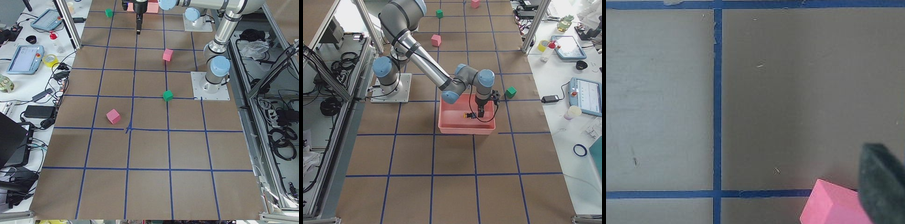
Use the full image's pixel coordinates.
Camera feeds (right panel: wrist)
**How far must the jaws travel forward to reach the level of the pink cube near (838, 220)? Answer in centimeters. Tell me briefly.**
Something like 27.8 centimeters.

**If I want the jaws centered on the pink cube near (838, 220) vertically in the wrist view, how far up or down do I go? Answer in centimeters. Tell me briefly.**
Just 21.1 centimeters down.

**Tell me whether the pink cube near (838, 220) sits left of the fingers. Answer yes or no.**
No.

